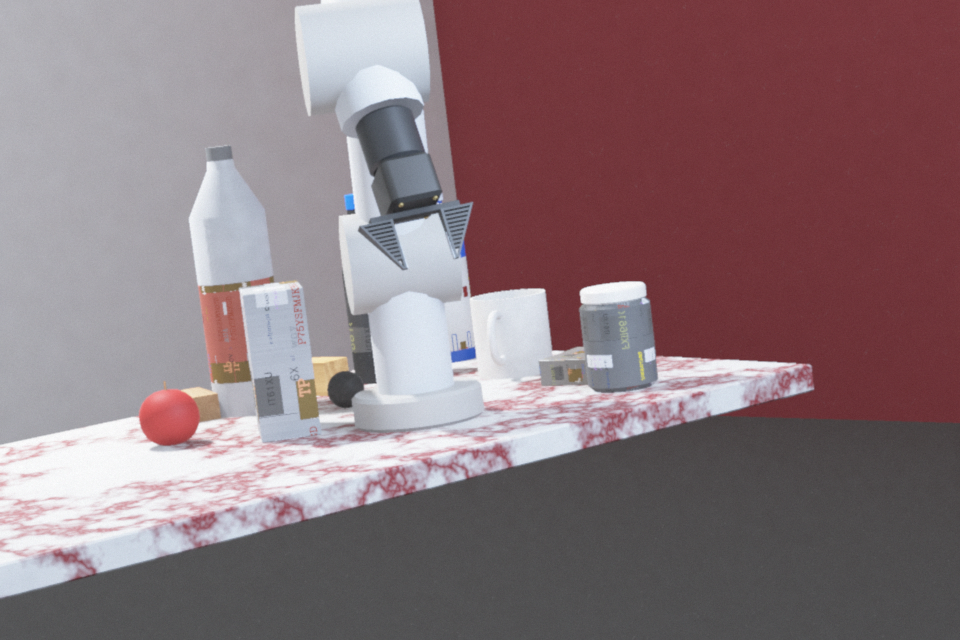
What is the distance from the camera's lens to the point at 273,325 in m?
2.284

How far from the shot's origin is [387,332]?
2.275 meters

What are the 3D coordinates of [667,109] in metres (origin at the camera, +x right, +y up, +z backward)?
(0.558, 0.626, -6.439)

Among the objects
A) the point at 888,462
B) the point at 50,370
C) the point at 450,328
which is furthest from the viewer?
the point at 50,370

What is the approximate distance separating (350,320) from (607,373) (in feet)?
1.407

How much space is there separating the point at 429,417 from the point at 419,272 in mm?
151

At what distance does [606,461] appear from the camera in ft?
19.624

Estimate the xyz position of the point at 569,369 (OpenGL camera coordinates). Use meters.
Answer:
(0.101, -0.056, -2.436)

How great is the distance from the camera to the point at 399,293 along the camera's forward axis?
89.08 inches

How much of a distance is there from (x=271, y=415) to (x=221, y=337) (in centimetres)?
23.0

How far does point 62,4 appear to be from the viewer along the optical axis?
5979mm

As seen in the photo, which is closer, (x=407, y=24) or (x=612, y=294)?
(x=407, y=24)

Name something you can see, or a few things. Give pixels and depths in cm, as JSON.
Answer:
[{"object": "box", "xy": [280, 361], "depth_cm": 228.8}, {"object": "ball", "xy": [344, 388], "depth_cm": 244.7}]

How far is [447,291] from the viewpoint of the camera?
2.274 meters

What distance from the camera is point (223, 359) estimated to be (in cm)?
249.7

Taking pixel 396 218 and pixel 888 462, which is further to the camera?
pixel 888 462

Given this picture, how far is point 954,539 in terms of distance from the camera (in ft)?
15.150

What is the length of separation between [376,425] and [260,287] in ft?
0.686
